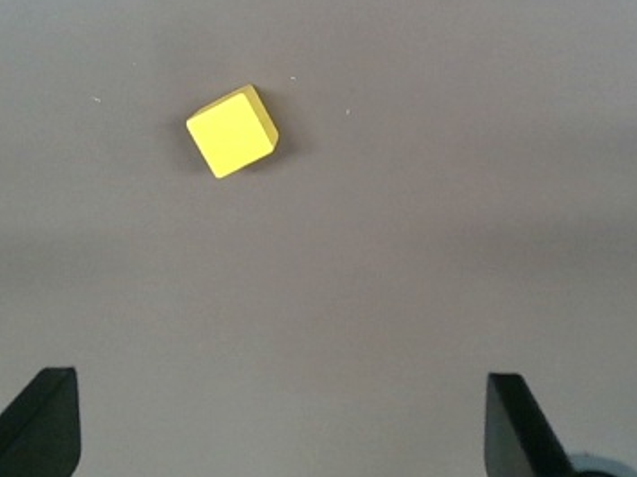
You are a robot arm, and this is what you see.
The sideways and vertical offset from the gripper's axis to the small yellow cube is 6.0 cm left and 2.5 cm up.
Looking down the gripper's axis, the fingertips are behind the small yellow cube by 34.6 cm.
